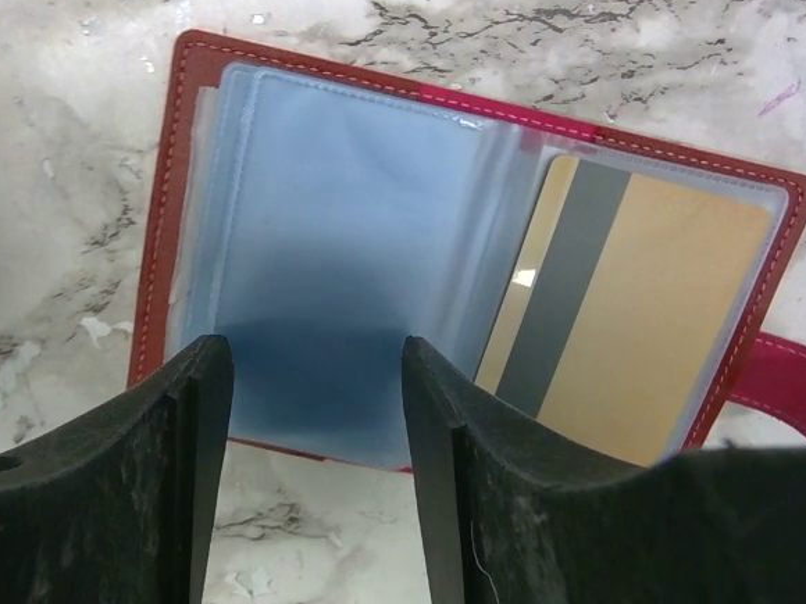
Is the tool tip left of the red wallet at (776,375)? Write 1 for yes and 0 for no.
1
